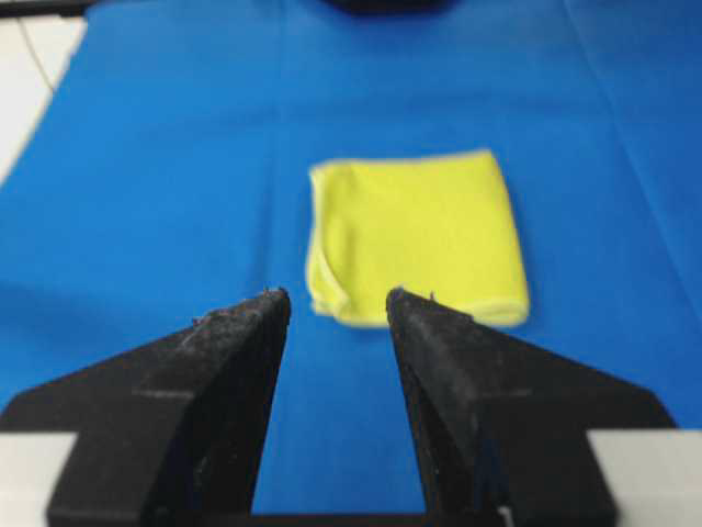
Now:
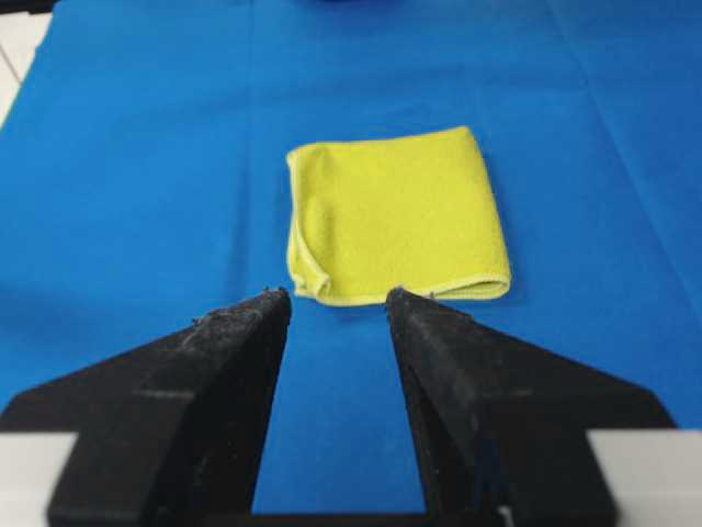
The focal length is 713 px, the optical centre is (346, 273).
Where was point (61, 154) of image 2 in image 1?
[91, 161]
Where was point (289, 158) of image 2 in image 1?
[312, 176]
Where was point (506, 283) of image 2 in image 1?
[523, 309]
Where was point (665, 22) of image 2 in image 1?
[691, 54]
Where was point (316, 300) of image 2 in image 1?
[334, 318]
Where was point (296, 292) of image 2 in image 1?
[315, 309]
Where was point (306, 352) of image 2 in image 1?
[322, 369]
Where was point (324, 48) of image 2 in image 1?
[351, 67]
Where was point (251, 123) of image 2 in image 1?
[277, 138]
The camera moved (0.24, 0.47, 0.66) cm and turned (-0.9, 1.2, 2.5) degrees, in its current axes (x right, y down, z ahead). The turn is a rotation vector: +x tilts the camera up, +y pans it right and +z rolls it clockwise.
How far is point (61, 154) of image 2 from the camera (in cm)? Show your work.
Match in image 1: (91, 161)
Lens distortion: small
Without the rotation = (91, 161) rotated by (0.9, -1.2, -2.5) degrees = (68, 160)
Parallax in x = 68 - 61 = 7 px, too small to triangulate
Depth ≈ 59.7 cm
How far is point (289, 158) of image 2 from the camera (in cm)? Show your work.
Match in image 1: (312, 176)
Lens distortion: small
Without the rotation = (312, 176) rotated by (0.9, -1.2, -2.5) degrees = (292, 166)
Parallax in y = 166 - 158 = 8 px, too small to triangulate
Depth ≈ 54.1 cm
